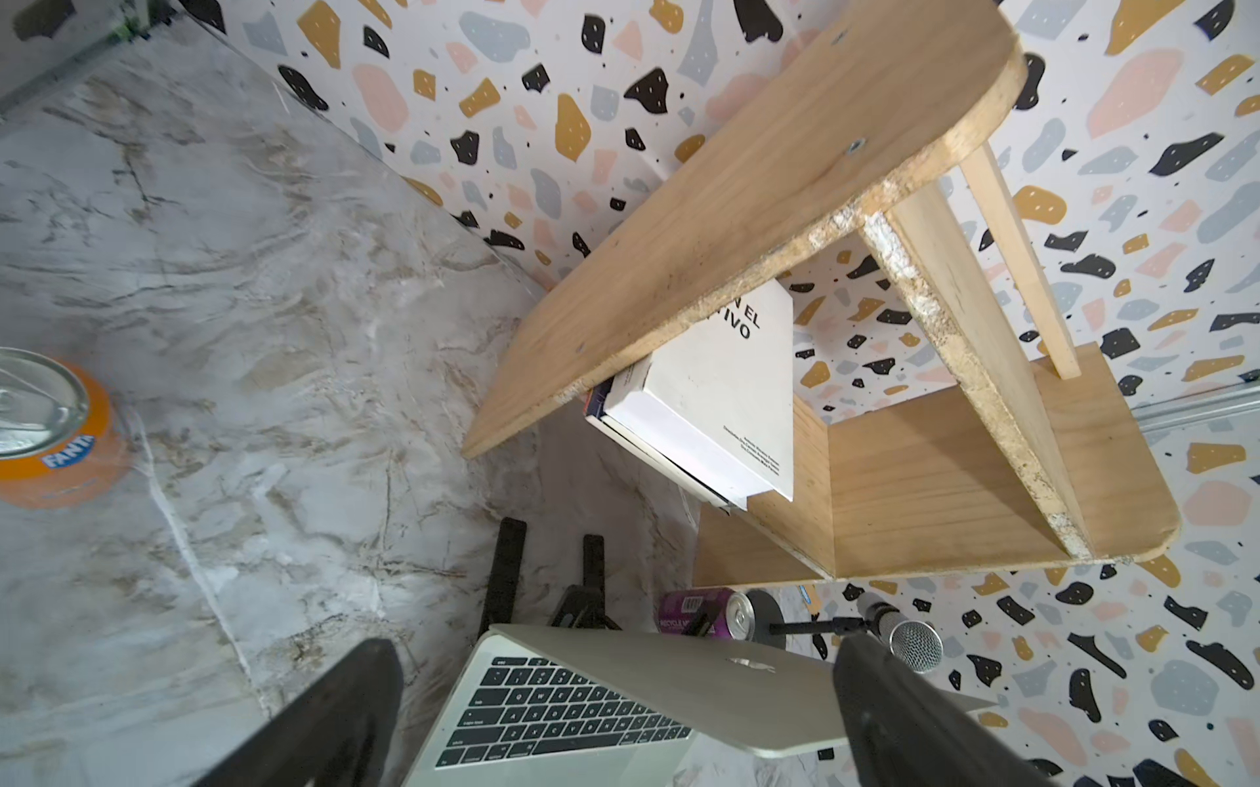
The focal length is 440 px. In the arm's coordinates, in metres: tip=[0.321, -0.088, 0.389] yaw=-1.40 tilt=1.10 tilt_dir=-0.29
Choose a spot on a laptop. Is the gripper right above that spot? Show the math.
Laptop: pixel (566, 706)
Where the gripper would land: (306, 648)
Error right in the picture ≈ 0.177 m
Error up in the picture ≈ -0.041 m
Picture right, in the arm's axes = (cos(yaw), sin(yaw)) = (cos(-1.40), sin(-1.40)) = (0.170, -0.985)
Picture up, in the arm's axes = (-sin(yaw), cos(yaw)) = (0.985, 0.170)
Move = error right * picture right + error up * picture up = 0.177 * (0.170, -0.985) + (-0.041) * (0.985, 0.170) = (-0.010, -0.181) m
Goal = tip + move = (0.321, -0.088) + (-0.010, -0.181) = (0.311, -0.269) m
Length of the move = sqrt((-0.010)^2 + (-0.181)^2) = 0.181 m
Lined up (within 0.02 m)? 0.181 >= 0.02, so no
